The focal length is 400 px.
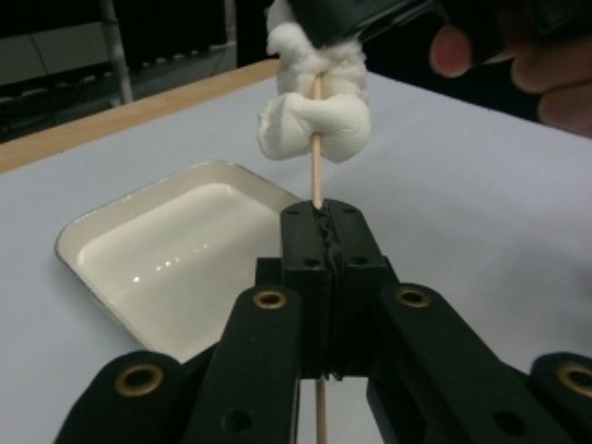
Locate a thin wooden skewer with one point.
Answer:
(315, 189)

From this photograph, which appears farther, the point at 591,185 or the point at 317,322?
the point at 591,185

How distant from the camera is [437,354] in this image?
0.06 metres

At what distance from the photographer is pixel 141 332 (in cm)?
22.1

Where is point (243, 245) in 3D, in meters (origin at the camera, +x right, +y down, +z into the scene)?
(-0.037, 0.016, 0.282)

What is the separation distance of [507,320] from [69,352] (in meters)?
0.25

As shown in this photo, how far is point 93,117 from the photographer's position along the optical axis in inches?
18.33

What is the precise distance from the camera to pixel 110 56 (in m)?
1.66

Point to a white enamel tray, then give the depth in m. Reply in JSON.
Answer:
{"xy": [172, 250], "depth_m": 0.273}

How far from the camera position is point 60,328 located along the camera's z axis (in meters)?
0.22

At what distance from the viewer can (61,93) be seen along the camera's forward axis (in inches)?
76.53

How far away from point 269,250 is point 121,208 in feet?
0.37

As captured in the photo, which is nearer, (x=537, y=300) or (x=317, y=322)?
(x=317, y=322)

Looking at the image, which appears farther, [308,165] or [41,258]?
[308,165]

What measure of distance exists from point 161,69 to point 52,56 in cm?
82.7

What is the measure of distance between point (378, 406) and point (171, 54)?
8.385 feet

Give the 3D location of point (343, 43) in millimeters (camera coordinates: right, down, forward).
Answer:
(12, -45, 102)

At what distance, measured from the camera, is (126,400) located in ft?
0.17

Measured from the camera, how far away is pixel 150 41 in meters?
2.17
